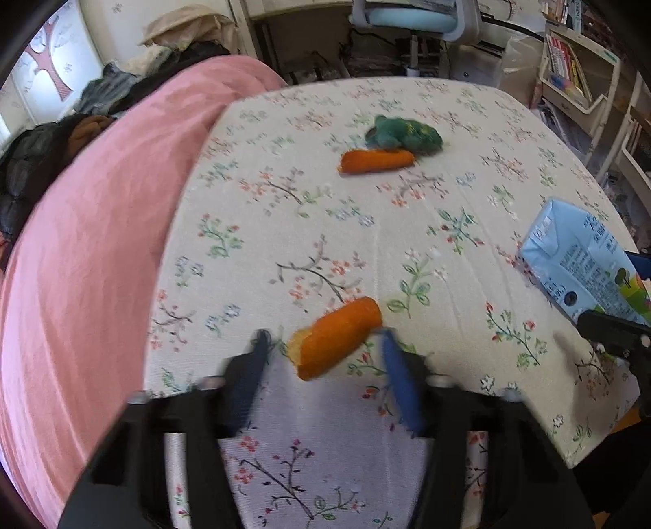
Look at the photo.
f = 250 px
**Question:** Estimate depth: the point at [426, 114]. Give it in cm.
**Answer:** around 23.0 cm

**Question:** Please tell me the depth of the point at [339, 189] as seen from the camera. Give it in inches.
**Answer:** around 7.1 in

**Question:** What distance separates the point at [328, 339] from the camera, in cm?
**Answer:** around 11.0 cm

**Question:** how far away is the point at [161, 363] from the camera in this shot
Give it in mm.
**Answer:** around 126 mm

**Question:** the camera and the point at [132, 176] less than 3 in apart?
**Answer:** nope

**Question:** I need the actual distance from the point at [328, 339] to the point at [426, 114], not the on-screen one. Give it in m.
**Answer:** around 0.271 m

